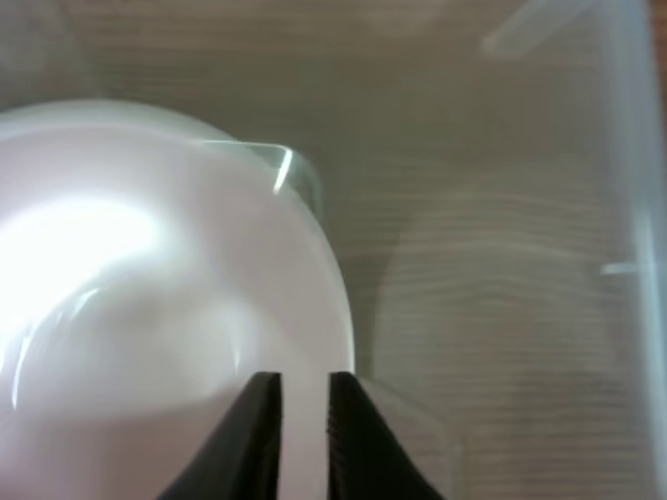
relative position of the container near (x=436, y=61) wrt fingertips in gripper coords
6.1 cm right, then 4.1 cm up, then 15.7 cm forward.
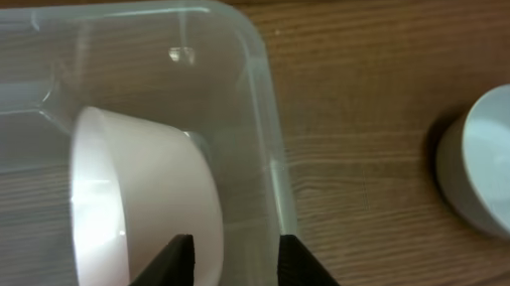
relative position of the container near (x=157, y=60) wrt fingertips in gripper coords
3.5 cm left, then 3.8 cm up, then 8.6 cm forward.
